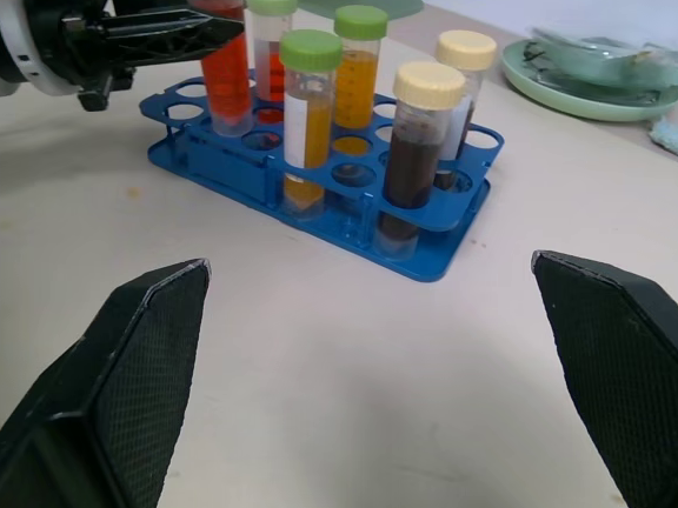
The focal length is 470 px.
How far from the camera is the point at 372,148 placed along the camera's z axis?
1.016 feet

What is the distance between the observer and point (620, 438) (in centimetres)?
7.4

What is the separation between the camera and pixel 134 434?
0.065m

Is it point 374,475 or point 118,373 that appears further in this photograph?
point 374,475

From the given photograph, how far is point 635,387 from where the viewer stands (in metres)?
0.070

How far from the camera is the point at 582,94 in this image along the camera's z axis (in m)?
0.502

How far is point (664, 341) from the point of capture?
0.065 metres

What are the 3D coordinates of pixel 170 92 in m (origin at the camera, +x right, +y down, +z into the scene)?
(-0.127, -0.121, 0.341)

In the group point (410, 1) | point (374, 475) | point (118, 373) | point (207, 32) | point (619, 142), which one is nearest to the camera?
point (118, 373)

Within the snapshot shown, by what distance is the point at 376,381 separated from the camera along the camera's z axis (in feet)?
0.768

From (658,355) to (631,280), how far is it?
0.048ft

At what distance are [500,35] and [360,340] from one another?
58.2 cm

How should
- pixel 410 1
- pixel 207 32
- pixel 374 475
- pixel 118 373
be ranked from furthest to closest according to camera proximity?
pixel 410 1 > pixel 207 32 > pixel 374 475 > pixel 118 373

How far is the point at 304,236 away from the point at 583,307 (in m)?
0.238

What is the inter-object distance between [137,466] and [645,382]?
0.243 feet

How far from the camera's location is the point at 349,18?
0.284 metres

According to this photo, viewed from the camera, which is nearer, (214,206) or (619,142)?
(214,206)

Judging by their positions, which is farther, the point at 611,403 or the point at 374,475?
the point at 374,475

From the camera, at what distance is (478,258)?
0.311 metres

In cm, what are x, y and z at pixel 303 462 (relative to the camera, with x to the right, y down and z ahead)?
(-1.6, 9.0, 20.1)

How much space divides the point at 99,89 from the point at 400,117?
0.166m

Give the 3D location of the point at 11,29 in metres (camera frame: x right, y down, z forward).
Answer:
(-0.160, -0.110, 0.218)
